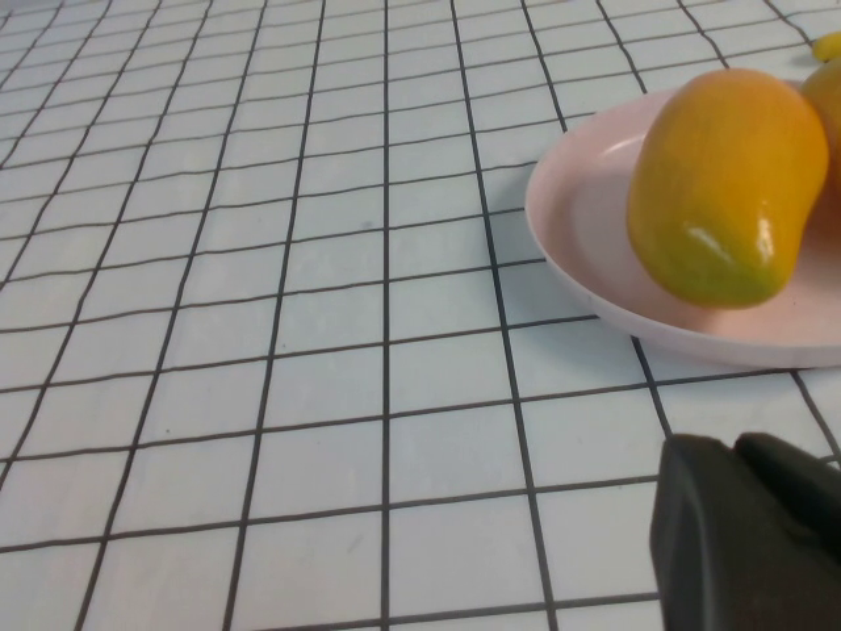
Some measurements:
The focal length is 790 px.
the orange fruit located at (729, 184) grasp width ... 6 cm
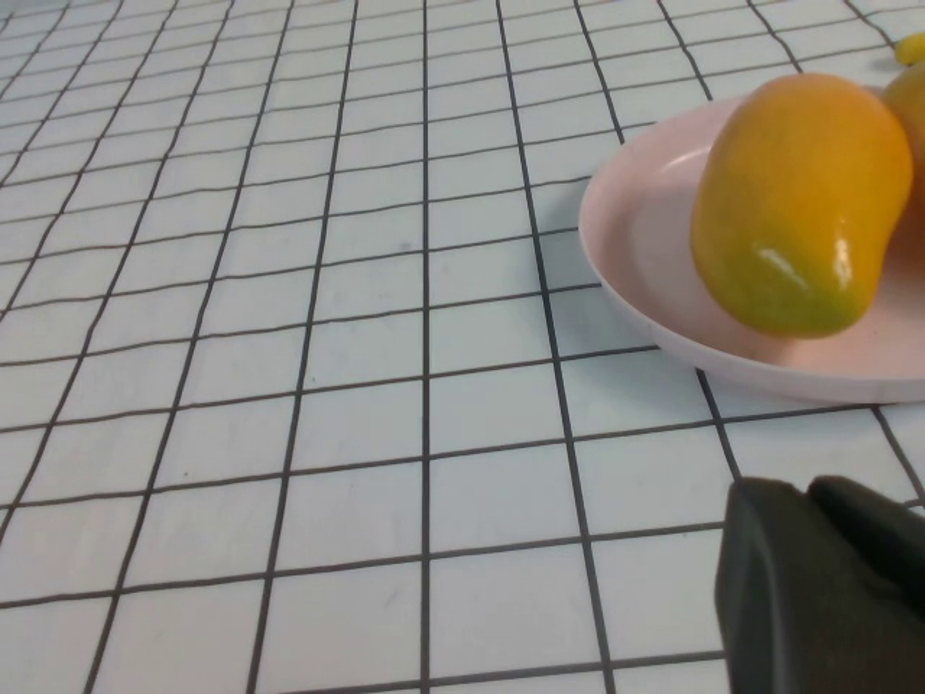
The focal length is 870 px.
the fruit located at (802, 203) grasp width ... 6 cm
